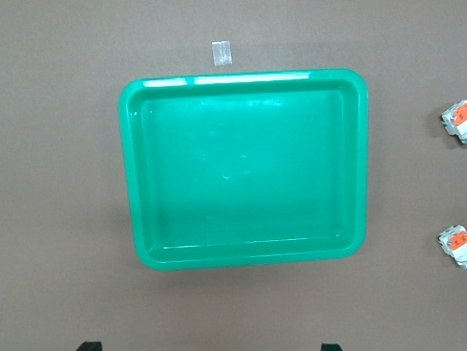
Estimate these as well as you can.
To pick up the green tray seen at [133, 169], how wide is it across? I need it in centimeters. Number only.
32.8
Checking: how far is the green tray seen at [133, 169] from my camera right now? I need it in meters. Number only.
0.495
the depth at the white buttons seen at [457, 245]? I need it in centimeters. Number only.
54.8
